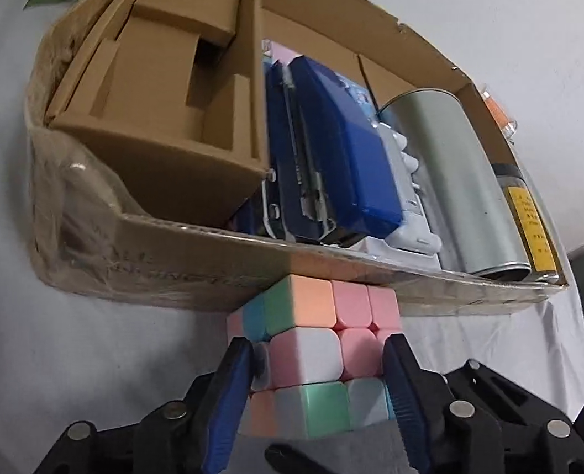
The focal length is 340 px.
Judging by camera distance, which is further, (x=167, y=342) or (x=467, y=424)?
(x=167, y=342)

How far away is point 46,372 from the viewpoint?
0.094 meters

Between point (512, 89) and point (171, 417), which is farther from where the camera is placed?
point (512, 89)

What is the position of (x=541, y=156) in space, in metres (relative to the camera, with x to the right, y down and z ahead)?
(0.913, -0.311, 0.994)

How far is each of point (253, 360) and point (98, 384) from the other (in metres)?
0.062

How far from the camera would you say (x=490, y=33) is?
1.890 ft

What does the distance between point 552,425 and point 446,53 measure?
0.799 m

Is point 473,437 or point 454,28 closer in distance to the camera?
point 473,437

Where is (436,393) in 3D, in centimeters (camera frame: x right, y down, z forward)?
(3.9, 4.3, 8.0)

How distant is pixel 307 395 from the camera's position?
0.100m

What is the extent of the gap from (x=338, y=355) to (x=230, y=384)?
0.134 ft

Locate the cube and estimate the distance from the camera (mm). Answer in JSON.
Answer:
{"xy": [319, 353], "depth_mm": 109}

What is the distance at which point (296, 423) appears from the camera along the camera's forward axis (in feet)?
0.321

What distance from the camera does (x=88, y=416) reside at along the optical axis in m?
0.097

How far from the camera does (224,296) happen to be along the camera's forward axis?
132 millimetres

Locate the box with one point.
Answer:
(186, 259)

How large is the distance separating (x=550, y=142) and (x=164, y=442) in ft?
4.339

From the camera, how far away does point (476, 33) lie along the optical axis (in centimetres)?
58.1

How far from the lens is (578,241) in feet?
6.040
